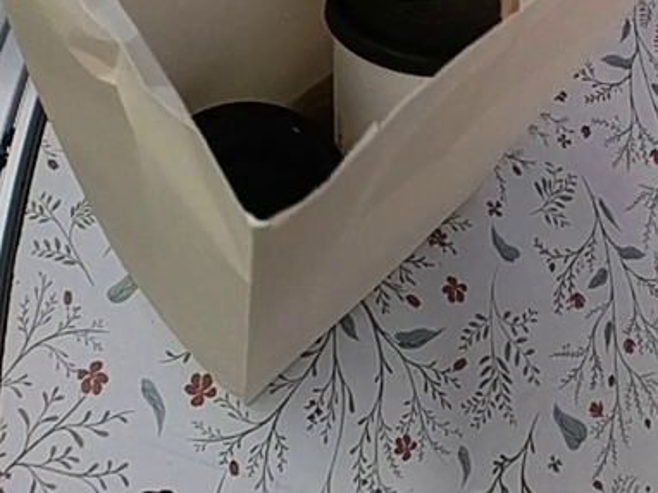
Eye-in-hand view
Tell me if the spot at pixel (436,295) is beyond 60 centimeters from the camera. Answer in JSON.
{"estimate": false}
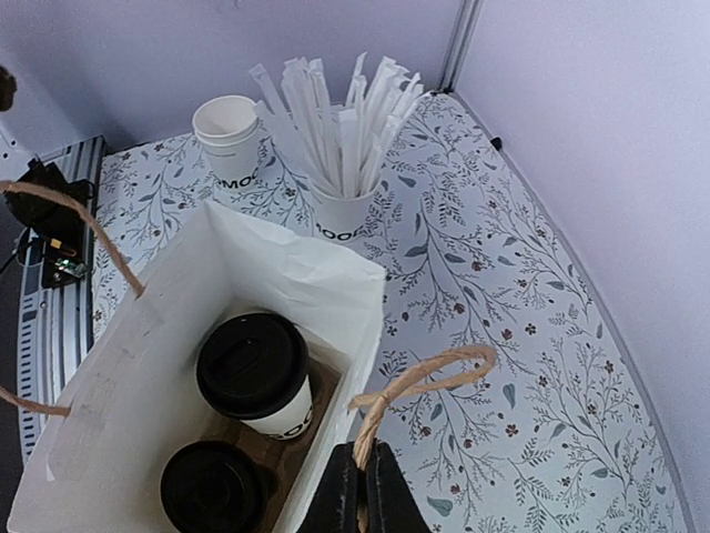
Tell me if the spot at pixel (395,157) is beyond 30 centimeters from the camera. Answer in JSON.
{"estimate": true}
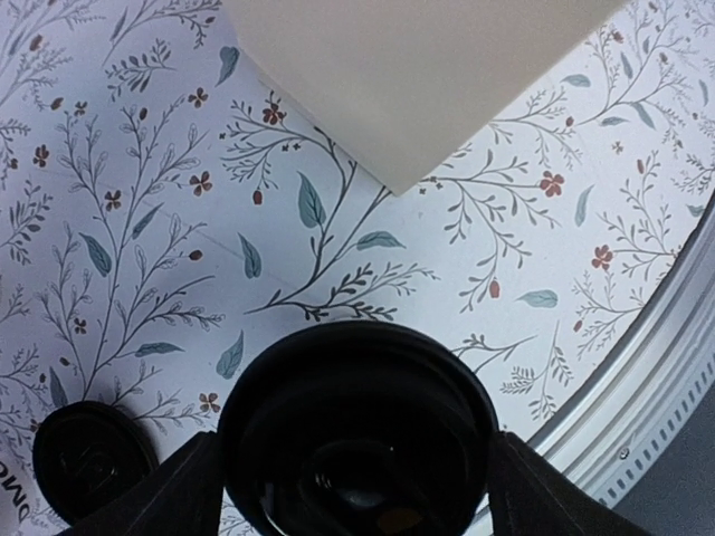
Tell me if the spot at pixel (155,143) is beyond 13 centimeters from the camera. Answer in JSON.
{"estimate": true}
